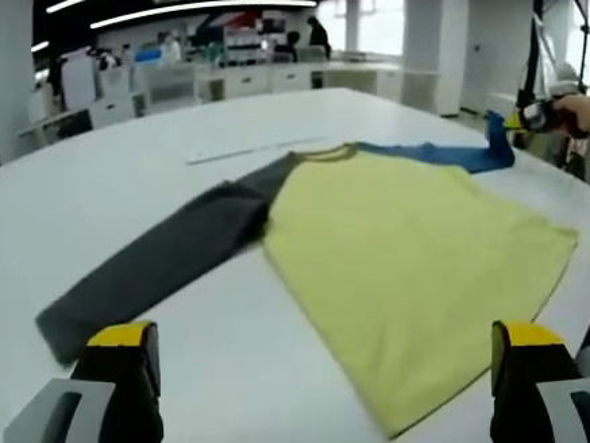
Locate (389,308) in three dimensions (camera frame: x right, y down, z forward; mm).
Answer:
(77, 73, 221)

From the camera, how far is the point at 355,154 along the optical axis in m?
0.499

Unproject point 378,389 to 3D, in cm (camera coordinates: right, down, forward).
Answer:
(5.3, 11.3, 16.2)

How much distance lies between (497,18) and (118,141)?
5.017 metres

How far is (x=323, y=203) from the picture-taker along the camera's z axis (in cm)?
36.8

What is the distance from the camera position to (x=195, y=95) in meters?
2.060

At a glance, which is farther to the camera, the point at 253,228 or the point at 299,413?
the point at 253,228

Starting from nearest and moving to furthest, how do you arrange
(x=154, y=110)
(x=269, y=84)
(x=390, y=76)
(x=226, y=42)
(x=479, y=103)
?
(x=154, y=110), (x=269, y=84), (x=390, y=76), (x=479, y=103), (x=226, y=42)

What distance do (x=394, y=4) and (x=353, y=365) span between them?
5656 mm

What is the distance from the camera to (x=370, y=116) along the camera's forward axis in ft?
2.439

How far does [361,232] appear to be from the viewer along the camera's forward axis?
1.022 ft

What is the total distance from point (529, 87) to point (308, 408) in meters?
0.992

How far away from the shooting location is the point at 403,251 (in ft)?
0.915

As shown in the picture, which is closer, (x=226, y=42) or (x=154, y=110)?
(x=154, y=110)

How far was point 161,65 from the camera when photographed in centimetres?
182.1

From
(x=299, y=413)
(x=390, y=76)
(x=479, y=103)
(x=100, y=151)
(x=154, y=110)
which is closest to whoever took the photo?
(x=299, y=413)

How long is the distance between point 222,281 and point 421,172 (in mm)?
355

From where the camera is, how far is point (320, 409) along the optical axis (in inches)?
6.16

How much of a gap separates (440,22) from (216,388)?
14.763 ft

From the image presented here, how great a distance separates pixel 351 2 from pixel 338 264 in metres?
6.459

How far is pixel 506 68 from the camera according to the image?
298.1cm

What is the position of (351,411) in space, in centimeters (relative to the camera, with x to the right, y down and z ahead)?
(3.3, 12.3, 15.3)
